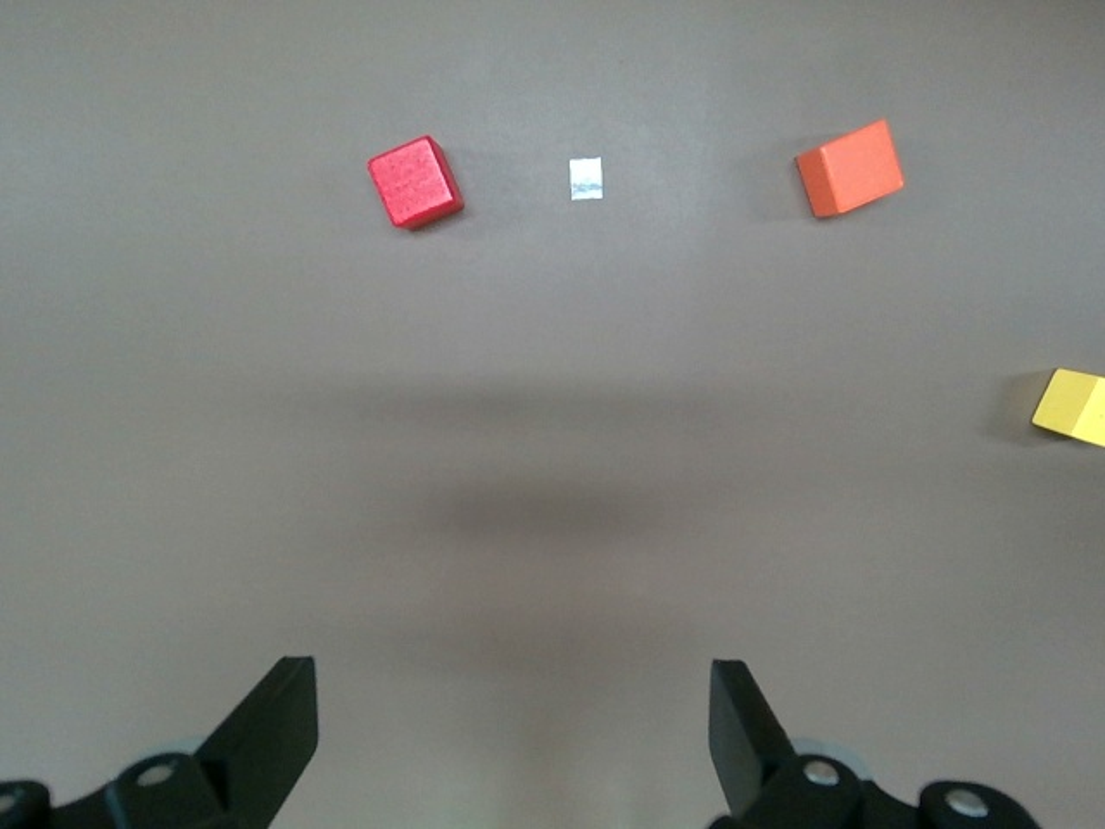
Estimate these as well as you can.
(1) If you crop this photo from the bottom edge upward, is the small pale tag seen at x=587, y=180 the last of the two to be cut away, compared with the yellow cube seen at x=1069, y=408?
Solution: yes
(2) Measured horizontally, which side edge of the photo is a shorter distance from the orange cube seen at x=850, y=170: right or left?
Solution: right
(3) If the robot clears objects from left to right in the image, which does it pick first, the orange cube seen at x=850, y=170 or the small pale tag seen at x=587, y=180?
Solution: the small pale tag
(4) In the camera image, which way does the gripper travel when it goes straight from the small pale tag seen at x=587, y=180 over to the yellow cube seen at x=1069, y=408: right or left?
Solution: right
